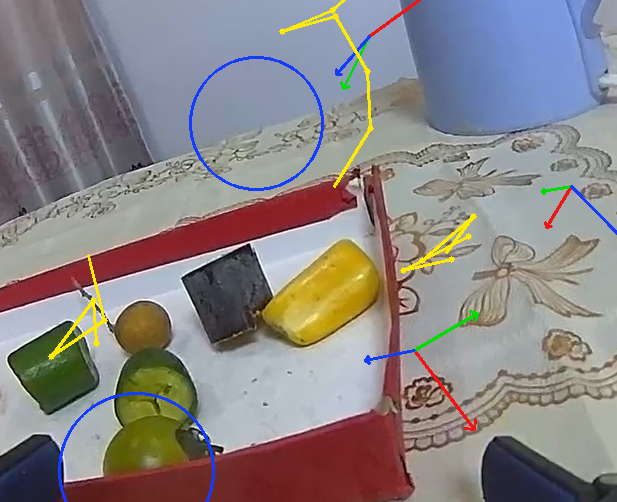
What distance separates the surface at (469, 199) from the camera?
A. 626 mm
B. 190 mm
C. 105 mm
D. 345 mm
D.
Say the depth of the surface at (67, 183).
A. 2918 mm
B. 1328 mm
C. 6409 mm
B.
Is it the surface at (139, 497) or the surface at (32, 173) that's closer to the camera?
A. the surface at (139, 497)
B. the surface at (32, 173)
A.
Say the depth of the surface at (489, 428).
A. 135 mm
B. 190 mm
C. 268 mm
B.
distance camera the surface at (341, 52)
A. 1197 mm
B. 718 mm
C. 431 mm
A.
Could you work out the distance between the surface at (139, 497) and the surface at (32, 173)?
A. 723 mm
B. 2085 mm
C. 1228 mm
C.
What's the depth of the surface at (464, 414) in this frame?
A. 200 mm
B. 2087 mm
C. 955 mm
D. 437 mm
A.
